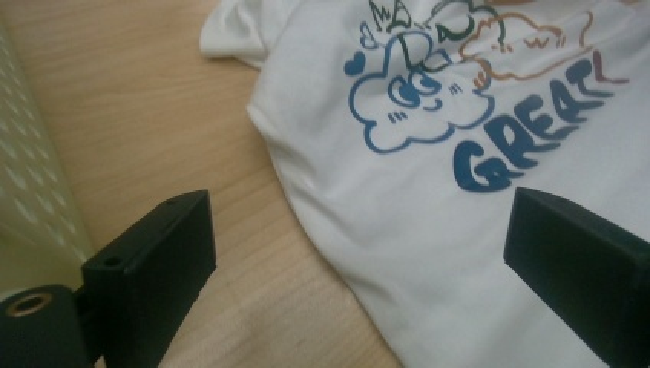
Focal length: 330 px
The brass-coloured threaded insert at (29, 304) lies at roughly 2.3in from the camera.
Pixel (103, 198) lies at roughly 6.5in from the camera.
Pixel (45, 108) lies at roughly 7.7in from the camera.
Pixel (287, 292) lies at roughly 5.8in from the camera.
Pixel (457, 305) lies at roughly 5.7in from the camera.
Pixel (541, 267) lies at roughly 3.1in from the camera.
